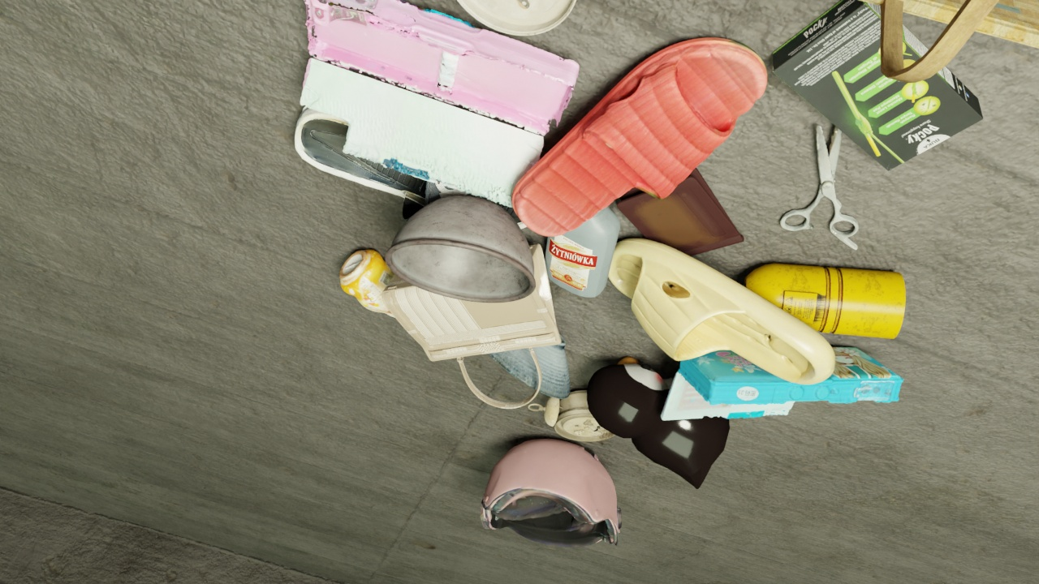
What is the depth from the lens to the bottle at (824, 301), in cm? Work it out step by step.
Opposite edges: (745, 286), (905, 300)
True span across the line of sight ≈ 16.8 cm
Span in pixels = √((905 − 745)² + (300 − 286)²) = 161 px
Focal length ≈ 740 px
Distance from the camera = focal length × true span ÷ span in pixels = 740 × 16.8 ÷ 161 = 77.2 cm
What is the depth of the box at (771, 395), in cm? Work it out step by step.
Opposite edges: (670, 389), (903, 380)
True span across the line of sight ≈ 27.0 cm
Span in pixels = √((903 − 670)² + (389 − 380)²) = 233 px
Distance from the camera = focal length × true span ÷ span in pixels = 740 × 27.0 ÷ 233 = 85.8 cm
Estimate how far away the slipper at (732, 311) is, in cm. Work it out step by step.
Opposite edges: (613, 254), (829, 377)
True span across the line of sight ≈ 25.6 cm
Span in pixels = √((829 − 613)² + (377 − 254)²) = 249 px
Distance from the camera = focal length × true span ÷ span in pixels = 740 × 25.6 ÷ 249 = 76.1 cm
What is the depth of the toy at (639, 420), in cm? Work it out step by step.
Opposite edges: (593, 374), (718, 457)
True span across the line of sight ≈ 19.7 cm
Span in pixels = √((718 − 593)² + (457 − 374)²) = 150 px
Distance from the camera = focal length × true span ÷ span in pixels = 740 × 19.7 ÷ 150 = 97.2 cm
